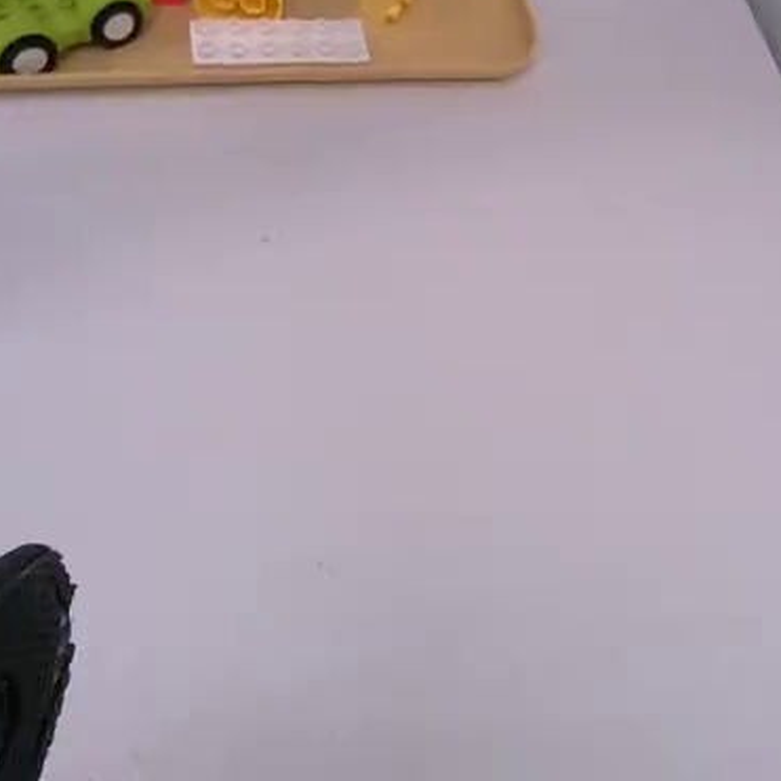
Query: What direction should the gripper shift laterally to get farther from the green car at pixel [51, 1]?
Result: right
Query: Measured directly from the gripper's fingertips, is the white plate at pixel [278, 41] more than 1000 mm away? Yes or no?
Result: no
